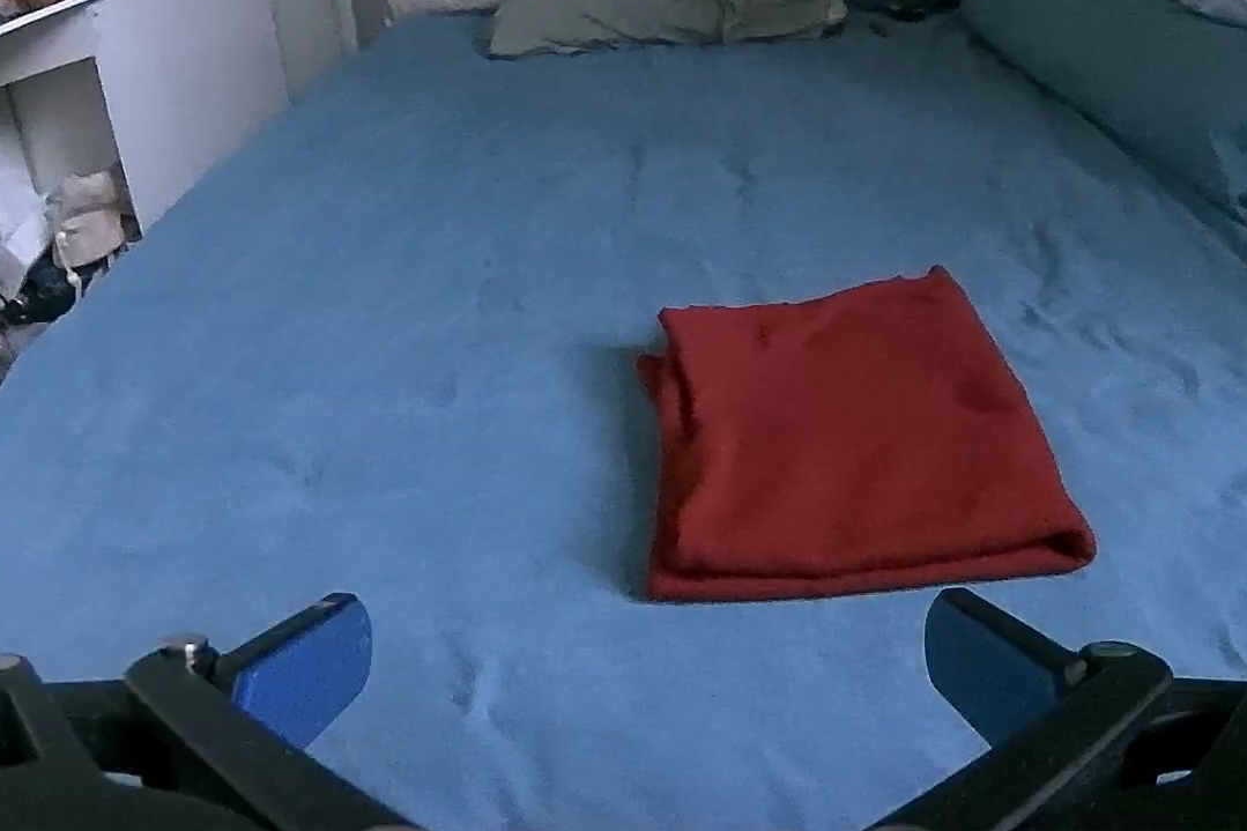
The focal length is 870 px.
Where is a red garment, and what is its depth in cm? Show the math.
Position in the image: (859, 439)
Edge pixels: (661, 455), (1035, 417)
Size in pixels = sqrt((1035 - 661)**2 + (455 - 417)**2) = 376 px
Actual size ~ 21.0 cm
Distance from the camera = focal length * actual size / size in pixels = 870 * 21.0 / 376 = 48.6 cm
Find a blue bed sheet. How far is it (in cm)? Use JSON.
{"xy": [357, 366], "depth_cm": 62.5}
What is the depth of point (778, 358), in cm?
51.7
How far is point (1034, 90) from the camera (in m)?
1.12
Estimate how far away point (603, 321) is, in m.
0.65
